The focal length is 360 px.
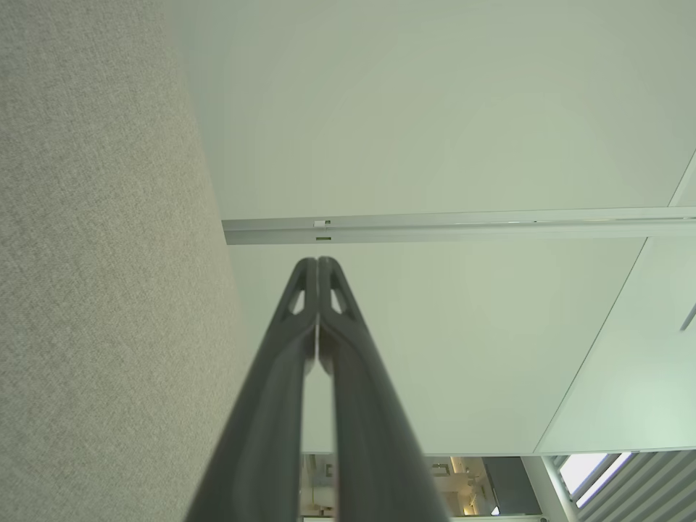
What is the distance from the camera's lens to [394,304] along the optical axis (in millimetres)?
972

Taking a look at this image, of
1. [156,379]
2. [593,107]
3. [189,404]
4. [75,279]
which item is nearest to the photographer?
[75,279]

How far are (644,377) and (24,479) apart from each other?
152.3 cm

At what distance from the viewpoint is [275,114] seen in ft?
2.18

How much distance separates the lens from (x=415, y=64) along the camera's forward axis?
0.64 meters

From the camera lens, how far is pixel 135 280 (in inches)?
9.36

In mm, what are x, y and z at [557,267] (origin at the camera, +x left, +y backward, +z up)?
(-519, -934, -14)

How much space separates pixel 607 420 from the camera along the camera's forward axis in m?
1.32

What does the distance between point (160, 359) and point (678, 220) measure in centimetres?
111.3

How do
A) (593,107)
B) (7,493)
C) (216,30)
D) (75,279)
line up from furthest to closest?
(593,107), (216,30), (75,279), (7,493)

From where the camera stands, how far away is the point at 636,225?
0.88m

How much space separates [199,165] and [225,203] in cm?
39.7

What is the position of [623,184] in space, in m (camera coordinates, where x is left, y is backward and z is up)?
(-0.598, -0.816, 0.167)

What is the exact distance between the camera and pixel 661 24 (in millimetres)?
638

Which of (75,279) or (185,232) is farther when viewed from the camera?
(185,232)

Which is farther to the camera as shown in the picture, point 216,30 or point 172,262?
point 216,30

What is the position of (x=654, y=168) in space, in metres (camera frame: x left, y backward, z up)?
(-0.651, -0.798, 0.198)

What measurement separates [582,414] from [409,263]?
35.92 inches

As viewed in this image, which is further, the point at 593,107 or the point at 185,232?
the point at 593,107

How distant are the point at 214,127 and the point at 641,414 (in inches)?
62.90

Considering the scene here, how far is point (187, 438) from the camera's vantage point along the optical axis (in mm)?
315

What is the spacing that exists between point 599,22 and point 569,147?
0.22 m

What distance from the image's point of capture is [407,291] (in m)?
0.95
